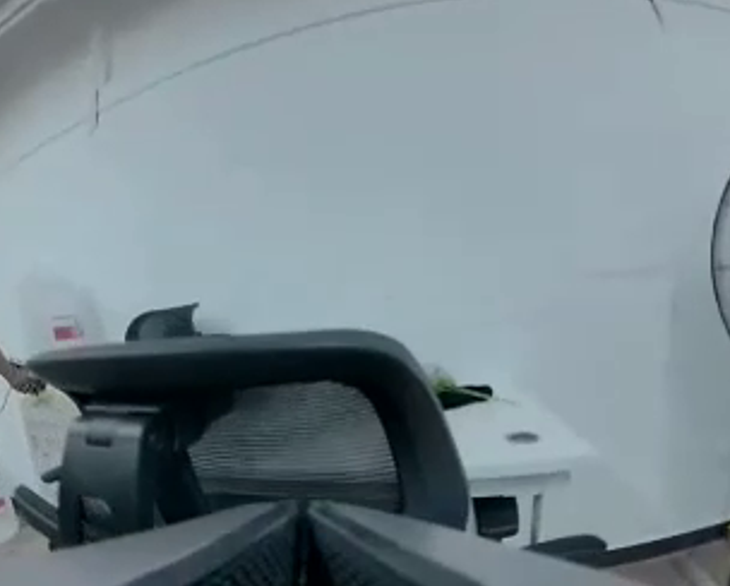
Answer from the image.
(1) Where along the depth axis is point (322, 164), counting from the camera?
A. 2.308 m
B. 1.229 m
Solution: B. 1.229 m
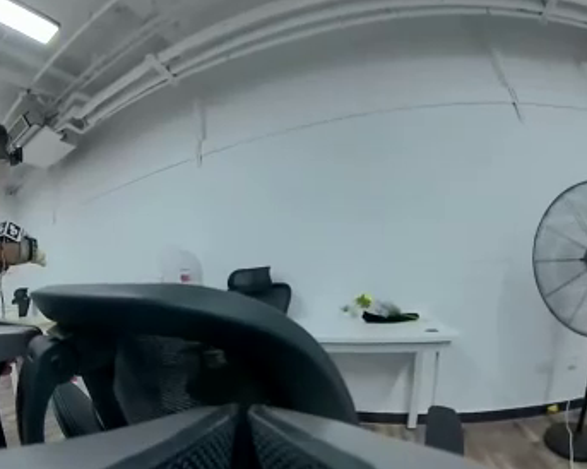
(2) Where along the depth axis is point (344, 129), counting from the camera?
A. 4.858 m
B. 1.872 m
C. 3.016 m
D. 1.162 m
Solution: B. 1.872 m
